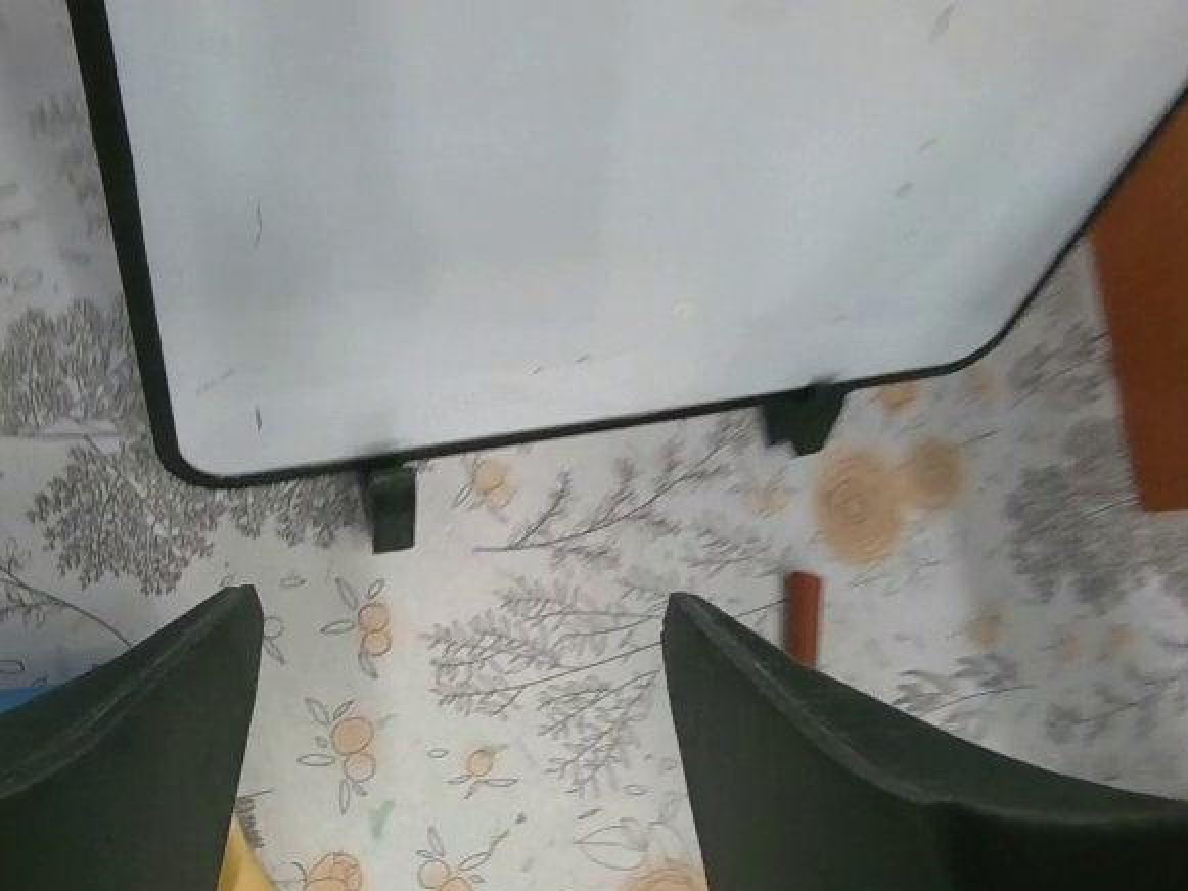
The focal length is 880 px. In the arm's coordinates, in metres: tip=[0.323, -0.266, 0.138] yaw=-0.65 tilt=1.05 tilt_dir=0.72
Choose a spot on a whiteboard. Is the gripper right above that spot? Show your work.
Whiteboard: at (526, 215)
Going straight down, the gripper lands at: (329, 617)
Error right in the picture: about 0.027 m
Error up in the picture: about 0.092 m
Picture right, in the arm's axes = (cos(yaw), sin(yaw)) = (cos(-0.65), sin(-0.65)) = (0.796, -0.605)
Picture up, in the arm's axes = (-sin(yaw), cos(yaw)) = (0.605, 0.796)
Move = error right * picture right + error up * picture up = 0.027 * (0.796, -0.605) + 0.092 * (0.605, 0.796) = (0.077, 0.057) m
Target = tip + move = (0.323, -0.266) + (0.077, 0.057) = (0.400, -0.209) m
Distance to move = sqrt(0.077^2 + 0.057^2) = 0.096 m
Lined up (within 0.02 m)? 0.096 >= 0.02, so no
